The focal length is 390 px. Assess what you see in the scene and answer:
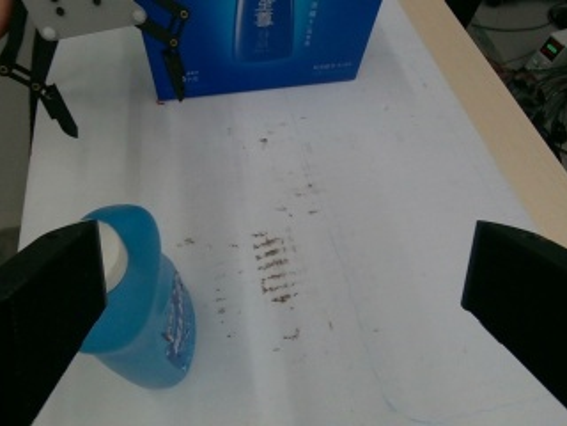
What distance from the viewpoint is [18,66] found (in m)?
0.270

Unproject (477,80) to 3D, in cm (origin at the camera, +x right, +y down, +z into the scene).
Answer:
(24.6, -16.9, 51.4)

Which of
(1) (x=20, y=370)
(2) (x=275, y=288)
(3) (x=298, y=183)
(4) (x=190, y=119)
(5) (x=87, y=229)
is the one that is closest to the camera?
(1) (x=20, y=370)

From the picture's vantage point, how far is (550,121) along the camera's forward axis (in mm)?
1430

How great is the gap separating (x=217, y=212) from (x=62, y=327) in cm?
31.4

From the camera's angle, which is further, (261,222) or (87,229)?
(261,222)

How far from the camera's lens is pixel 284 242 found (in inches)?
14.68

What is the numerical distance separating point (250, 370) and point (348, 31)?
35.6 cm

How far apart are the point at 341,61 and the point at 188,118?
19.0cm

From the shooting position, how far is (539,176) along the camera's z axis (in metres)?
0.438

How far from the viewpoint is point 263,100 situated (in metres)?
0.463

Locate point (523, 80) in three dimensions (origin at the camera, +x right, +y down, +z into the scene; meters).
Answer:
(0.871, -0.482, 1.484)

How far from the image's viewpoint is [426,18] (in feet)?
1.878

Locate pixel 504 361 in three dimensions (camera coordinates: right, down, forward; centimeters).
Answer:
(18.2, 12.3, 33.6)

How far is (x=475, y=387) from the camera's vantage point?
1.062 feet

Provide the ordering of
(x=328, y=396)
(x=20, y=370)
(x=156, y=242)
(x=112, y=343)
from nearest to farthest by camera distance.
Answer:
1. (x=20, y=370)
2. (x=112, y=343)
3. (x=156, y=242)
4. (x=328, y=396)

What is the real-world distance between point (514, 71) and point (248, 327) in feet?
5.448

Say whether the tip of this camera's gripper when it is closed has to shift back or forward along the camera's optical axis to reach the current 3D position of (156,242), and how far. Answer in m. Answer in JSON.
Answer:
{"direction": "forward", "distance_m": 0.087}

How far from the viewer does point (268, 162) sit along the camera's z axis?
419 mm

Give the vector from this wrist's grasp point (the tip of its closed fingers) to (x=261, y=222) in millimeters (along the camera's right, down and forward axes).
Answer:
(-21, 3, 269)

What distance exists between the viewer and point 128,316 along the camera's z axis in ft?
0.561

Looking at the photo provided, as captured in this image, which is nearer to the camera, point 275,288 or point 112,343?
point 112,343

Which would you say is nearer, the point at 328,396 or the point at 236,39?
the point at 328,396

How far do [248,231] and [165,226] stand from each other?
8.2cm

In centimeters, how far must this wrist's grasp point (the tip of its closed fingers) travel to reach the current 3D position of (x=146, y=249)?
10.2

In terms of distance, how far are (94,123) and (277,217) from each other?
0.242 meters

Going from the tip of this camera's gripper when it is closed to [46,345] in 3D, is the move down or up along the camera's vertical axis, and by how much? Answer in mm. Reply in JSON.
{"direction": "down", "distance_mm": 18}
